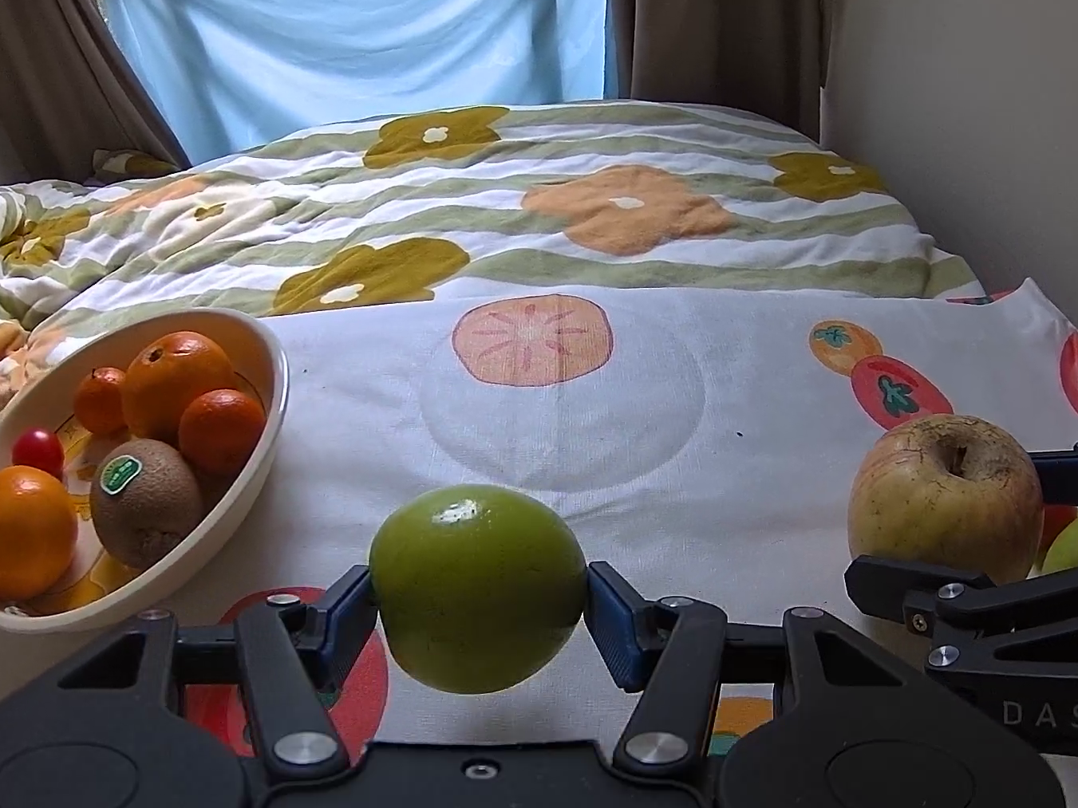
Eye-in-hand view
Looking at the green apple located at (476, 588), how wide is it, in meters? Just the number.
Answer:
0.050
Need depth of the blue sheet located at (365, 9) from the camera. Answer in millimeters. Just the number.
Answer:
1165
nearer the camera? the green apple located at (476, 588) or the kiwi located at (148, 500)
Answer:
green apple
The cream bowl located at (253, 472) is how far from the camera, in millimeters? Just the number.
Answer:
207
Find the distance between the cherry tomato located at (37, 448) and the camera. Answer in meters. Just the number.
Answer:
0.244
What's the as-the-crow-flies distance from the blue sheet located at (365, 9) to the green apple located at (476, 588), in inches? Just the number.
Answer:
60.7
